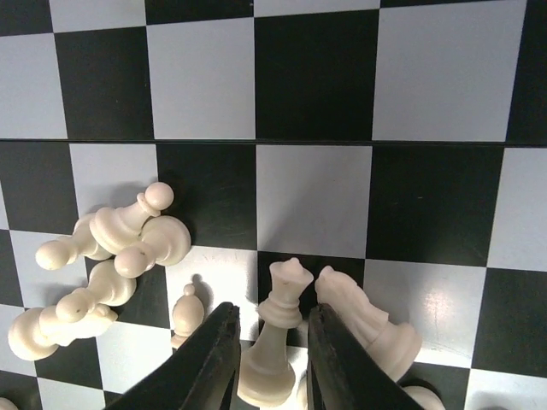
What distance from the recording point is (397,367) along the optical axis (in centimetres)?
8.1

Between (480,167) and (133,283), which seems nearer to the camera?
(480,167)

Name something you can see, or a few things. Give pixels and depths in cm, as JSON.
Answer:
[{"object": "small white pawn", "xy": [187, 312], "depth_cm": 10.3}, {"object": "white knight", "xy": [368, 328], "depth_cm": 8.5}]

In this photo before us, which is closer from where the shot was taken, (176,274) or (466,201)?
(466,201)

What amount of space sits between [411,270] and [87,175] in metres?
0.105

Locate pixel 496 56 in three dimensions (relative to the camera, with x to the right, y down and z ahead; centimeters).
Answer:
(5.2, -3.4, 7.8)

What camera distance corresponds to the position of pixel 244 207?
0.326 feet

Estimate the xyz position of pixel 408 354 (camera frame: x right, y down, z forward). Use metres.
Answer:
(0.033, 0.037, 0.081)

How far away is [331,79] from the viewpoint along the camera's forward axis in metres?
0.086

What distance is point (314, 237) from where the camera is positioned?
9.7 cm

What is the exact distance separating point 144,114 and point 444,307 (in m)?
0.103

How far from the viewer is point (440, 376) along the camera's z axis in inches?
3.86

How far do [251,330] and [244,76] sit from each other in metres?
0.078

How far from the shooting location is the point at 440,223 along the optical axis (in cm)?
8.8

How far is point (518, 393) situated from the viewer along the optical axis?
0.309ft

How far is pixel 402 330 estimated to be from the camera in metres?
0.084

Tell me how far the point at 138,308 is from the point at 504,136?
0.400 feet
